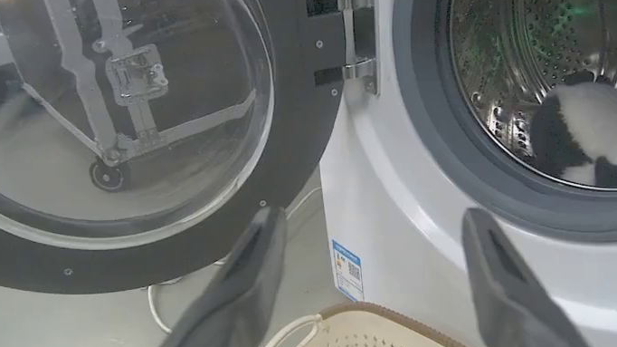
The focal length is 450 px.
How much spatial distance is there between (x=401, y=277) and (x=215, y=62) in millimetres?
372

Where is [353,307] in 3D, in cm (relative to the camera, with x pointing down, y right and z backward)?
(17.7, 5.9, -57.6)

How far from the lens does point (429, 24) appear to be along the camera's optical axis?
18.37 inches

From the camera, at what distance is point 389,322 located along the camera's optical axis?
1.828 feet

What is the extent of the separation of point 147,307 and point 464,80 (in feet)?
2.29

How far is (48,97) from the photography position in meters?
0.39

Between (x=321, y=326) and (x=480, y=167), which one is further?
(x=321, y=326)

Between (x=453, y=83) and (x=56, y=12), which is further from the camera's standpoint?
(x=453, y=83)

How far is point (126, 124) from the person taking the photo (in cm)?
40.7

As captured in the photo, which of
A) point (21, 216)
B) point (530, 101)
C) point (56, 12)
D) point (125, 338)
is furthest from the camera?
point (125, 338)

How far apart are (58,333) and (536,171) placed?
0.84 meters

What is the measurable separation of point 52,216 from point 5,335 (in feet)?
1.91

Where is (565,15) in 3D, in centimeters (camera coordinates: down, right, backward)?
(-24.5, 39.7, -65.1)

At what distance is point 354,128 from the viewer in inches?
22.32

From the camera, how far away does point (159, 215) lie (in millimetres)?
434

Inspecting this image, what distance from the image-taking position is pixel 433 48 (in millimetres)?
483

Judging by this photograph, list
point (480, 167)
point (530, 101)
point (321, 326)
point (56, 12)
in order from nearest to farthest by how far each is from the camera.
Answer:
point (56, 12) → point (480, 167) → point (321, 326) → point (530, 101)

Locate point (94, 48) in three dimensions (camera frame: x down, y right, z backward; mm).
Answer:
(-100, -170, -380)

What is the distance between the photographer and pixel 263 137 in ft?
1.38

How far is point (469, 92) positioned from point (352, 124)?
162 mm

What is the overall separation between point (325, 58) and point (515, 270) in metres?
0.43

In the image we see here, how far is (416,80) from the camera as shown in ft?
1.55

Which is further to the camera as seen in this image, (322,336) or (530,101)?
(530,101)
